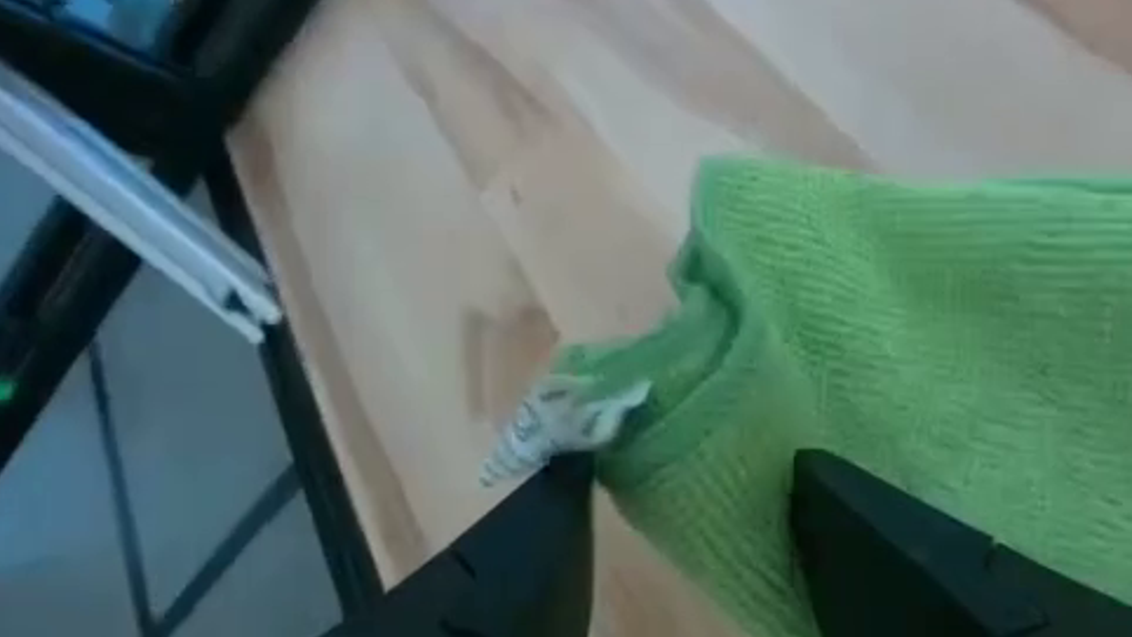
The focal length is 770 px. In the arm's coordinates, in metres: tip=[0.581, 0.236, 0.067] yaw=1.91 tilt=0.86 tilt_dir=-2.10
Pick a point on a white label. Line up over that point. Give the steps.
White label: at (576, 414)
Going straight down, the gripper lands at: (716, 483)
Gap right in the image ≈ -0.011 m
Gap up in the image ≈ 0.008 m
Image right, in the arm's axes = (cos(yaw), sin(yaw)) = (cos(1.91), sin(1.91)) = (-0.333, 0.943)
Image up, in the arm's axes = (-sin(yaw), cos(yaw)) = (-0.943, -0.333)
Move = gap right × image right + gap up × image up = -0.011 × (-0.333, 0.943) + 0.008 × (-0.943, -0.333) = (-0.004, -0.013) m
Target = tip + move = (0.581, 0.236) + (-0.004, -0.013) = (0.577, 0.223) m
Length of the move = √((-0.004)² + (-0.013)²) = 0.014 m
Lined up before the move (within 0.02 m)? 0.014 < 0.02, so yes
